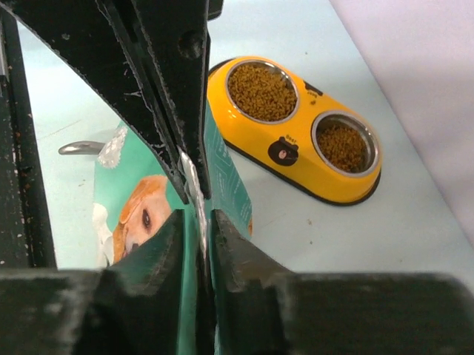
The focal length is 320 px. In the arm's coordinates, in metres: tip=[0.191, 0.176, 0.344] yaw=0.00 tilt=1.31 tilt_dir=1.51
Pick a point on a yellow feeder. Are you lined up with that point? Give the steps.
Yellow feeder: pixel (278, 143)
Where the gripper would land, going straight down: (142, 285)
Gap right in the image ~ 0.203 m
Gap up in the image ~ 0.227 m
Image right, in the arm's axes = (cos(yaw), sin(yaw)) = (cos(0.00), sin(0.00)) = (1.000, 0.000)
Image up, in the arm's axes = (-sin(yaw), cos(yaw)) = (0.000, 1.000)
Move = gap right * image right + gap up * image up = 0.203 * (1.000, 0.000) + 0.227 * (0.000, 1.000) = (0.203, 0.227) m
Target = tip + move = (0.191, 0.176) + (0.203, 0.227) = (0.394, 0.403) m
Length of the move = sqrt(0.203**2 + 0.227**2) = 0.305 m
Lined up (within 0.02 m)? 0.305 >= 0.02, so no
